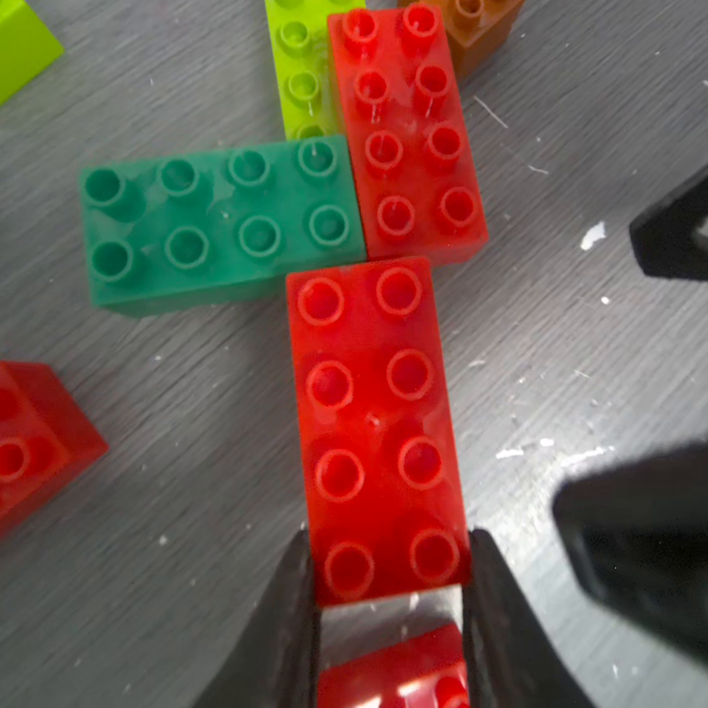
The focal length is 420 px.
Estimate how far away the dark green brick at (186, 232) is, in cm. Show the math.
Real size ≈ 6.2 cm
Endpoints: (86, 245), (357, 210)
Size in the image = sqrt((357 - 86)^2 + (245 - 210)^2) = 273 px
Depth = focal length * real size / size in the image = 420 * 6.2 / 273 = 9.5 cm
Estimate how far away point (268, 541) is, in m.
0.12
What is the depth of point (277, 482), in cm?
12.7
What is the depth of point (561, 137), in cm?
15.7
